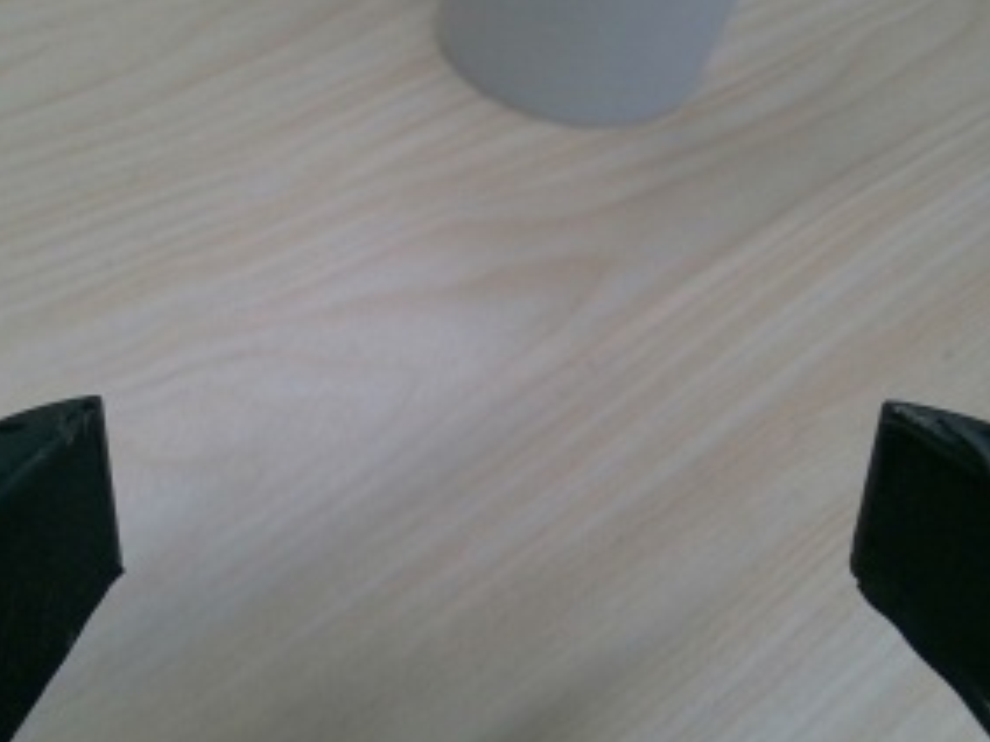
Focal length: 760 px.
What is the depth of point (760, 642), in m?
0.142
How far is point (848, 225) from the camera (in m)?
0.202
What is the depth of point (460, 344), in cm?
17.1
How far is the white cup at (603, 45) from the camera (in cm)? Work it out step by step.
True span ≈ 7.3 cm
Edge pixels: (442, 45), (711, 45)
Span in pixels = 711 - 442 = 269 px
Depth = focal length * true span / span in pixels = 760 * 7.3 / 269 = 20.6 cm
